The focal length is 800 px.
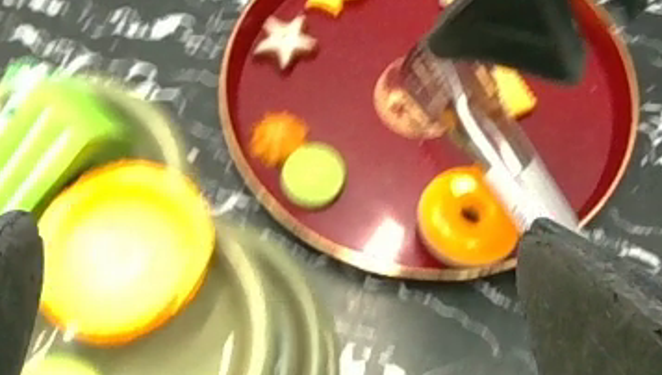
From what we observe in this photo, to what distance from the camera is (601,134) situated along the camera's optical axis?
0.60m

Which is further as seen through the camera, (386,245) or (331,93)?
(331,93)

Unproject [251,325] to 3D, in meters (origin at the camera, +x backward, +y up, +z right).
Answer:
(-0.279, -0.047, -0.028)

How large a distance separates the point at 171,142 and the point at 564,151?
36.4cm

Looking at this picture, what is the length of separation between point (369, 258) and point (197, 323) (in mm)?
265

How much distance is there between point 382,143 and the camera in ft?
1.95

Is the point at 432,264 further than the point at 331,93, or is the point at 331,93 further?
the point at 331,93

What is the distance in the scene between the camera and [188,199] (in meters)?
0.28

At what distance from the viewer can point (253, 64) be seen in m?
0.62

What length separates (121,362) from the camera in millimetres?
279

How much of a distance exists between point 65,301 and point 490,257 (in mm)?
324

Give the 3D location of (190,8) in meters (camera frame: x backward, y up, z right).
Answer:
(-0.653, 0.149, -0.117)

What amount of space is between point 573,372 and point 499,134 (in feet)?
1.41

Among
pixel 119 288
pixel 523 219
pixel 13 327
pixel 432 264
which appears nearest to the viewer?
pixel 13 327

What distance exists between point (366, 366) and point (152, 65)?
0.29 meters

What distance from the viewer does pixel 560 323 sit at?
0.423 feet

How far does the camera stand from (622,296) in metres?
0.11

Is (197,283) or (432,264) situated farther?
(432,264)

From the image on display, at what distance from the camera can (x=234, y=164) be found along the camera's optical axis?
590 millimetres

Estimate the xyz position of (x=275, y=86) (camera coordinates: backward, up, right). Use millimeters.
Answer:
(-616, 78, -43)

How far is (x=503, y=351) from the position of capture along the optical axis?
534 mm

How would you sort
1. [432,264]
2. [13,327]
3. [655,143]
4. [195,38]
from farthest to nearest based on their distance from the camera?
1. [195,38]
2. [655,143]
3. [432,264]
4. [13,327]

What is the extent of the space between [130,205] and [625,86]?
42.6cm
